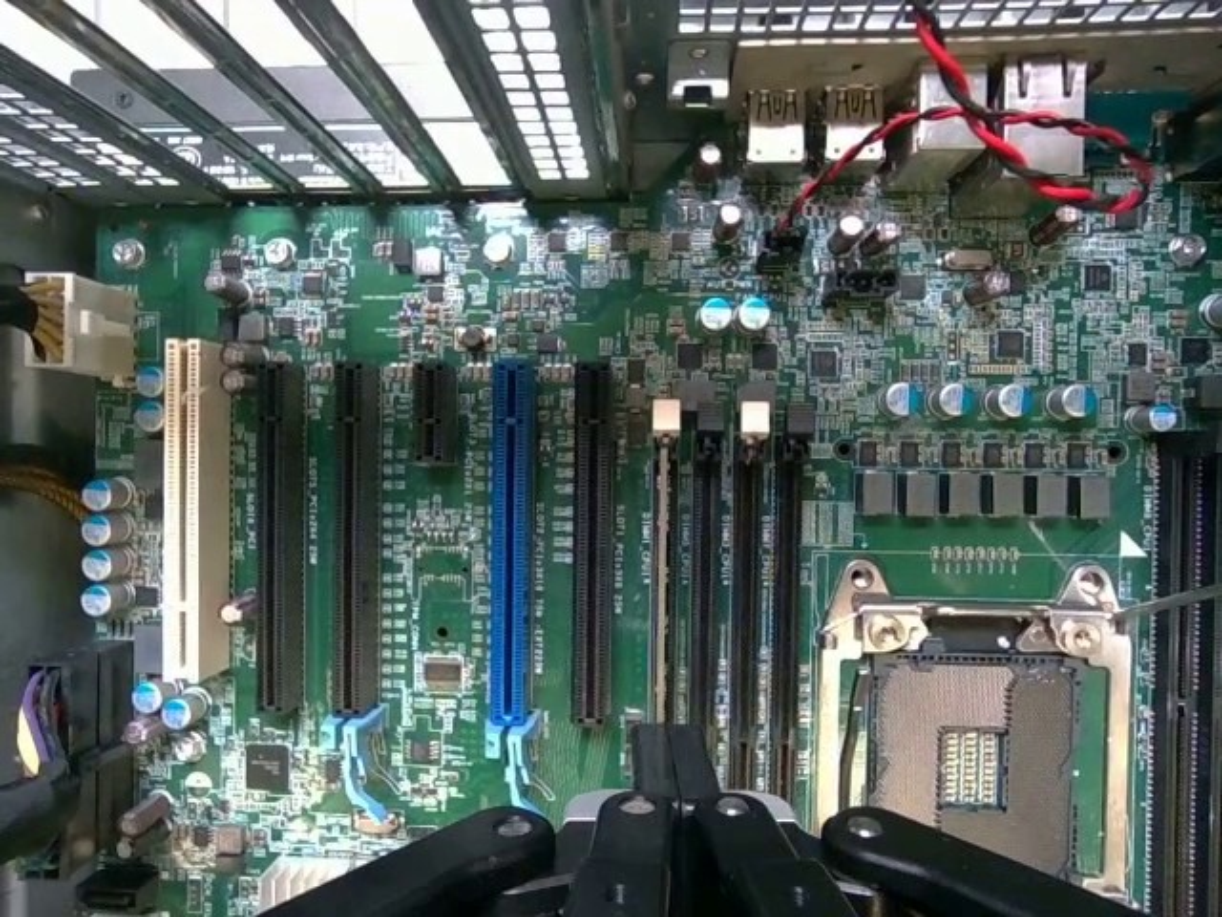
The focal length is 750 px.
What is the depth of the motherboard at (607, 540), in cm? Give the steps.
Physical size ≈ 27.4 cm
Edges: (93, 547), (1157, 533)
Size in pixels = √((1157 - 93)² + (547 - 533)²) = 1064 px
Distance from the camera = focal length · physical size / size in pixels = 750 · 27.4 / 1064 = 19.3 cm
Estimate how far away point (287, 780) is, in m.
0.20
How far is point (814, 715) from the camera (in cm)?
19.0
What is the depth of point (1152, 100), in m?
0.17
